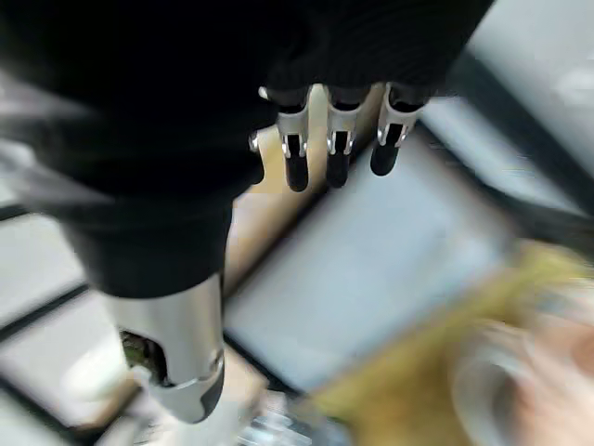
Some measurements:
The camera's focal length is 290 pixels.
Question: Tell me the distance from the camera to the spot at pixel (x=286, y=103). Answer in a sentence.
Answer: I'd say 114 mm.

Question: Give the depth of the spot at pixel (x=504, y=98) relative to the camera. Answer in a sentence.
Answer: That's 176 mm.

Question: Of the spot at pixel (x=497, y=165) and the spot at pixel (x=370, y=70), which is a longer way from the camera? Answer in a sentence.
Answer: I'd go with the spot at pixel (x=497, y=165).

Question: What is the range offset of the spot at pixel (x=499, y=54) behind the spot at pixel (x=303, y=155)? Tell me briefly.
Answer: Just about 39 mm.

